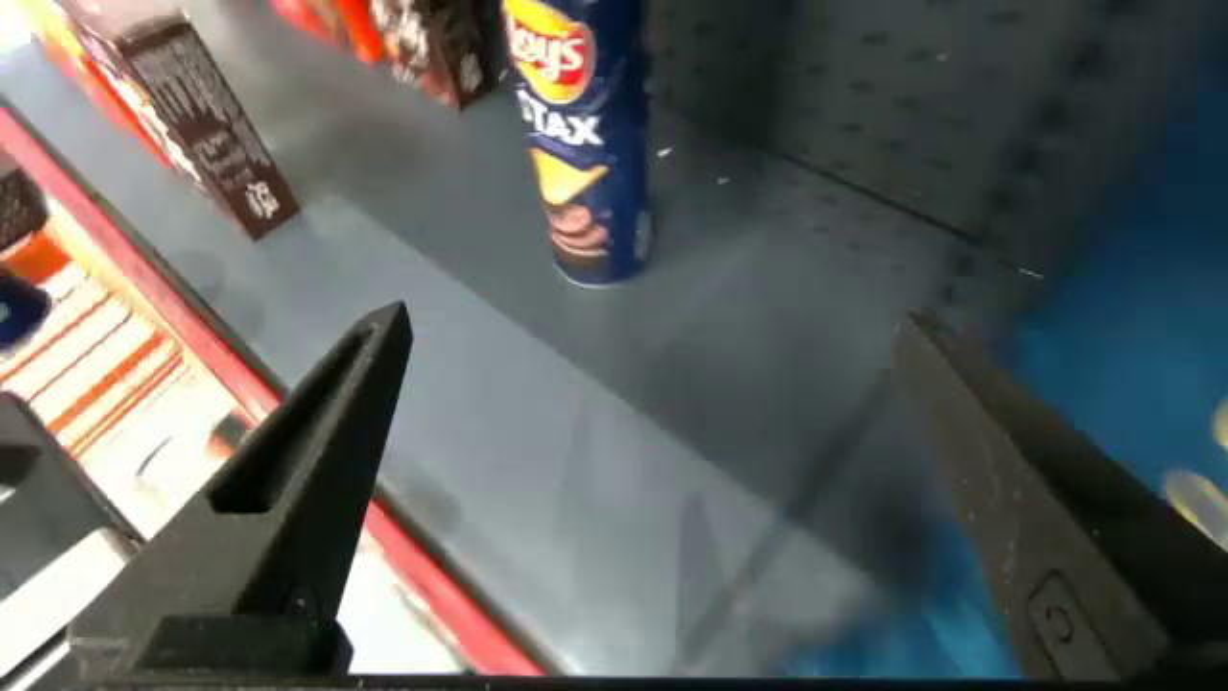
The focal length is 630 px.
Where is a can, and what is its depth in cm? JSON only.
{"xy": [572, 37], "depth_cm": 26.1}
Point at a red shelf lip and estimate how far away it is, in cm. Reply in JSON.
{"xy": [488, 645], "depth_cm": 30.5}
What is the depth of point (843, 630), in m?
0.287
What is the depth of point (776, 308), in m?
0.387
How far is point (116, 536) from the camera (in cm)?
44.8
